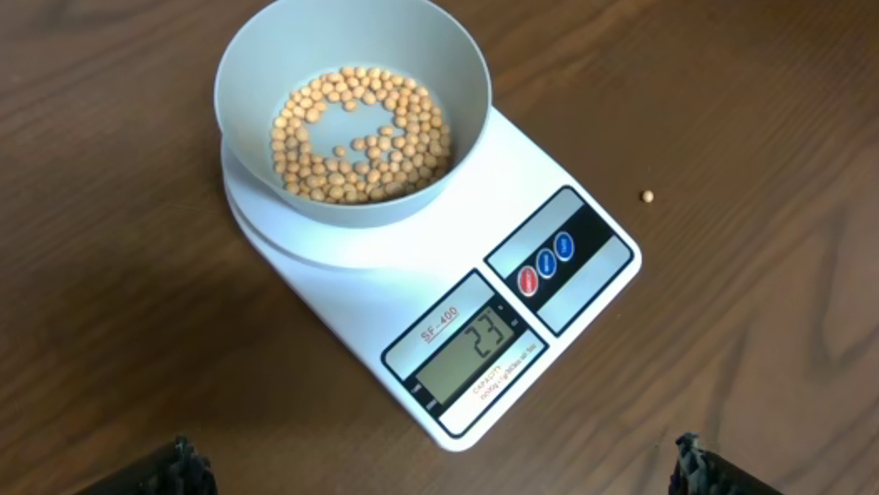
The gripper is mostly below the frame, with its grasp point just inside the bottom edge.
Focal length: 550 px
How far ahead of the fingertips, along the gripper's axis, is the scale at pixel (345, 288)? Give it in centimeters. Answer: Approximately 17.1 centimeters.
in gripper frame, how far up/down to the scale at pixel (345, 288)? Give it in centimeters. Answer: It's 4.6 centimeters down.
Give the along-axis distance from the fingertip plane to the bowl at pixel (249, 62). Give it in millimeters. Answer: 196 millimeters forward.
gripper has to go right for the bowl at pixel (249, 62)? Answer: No.
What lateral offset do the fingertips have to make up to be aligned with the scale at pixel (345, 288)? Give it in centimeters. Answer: 4.9 centimeters left, approximately.
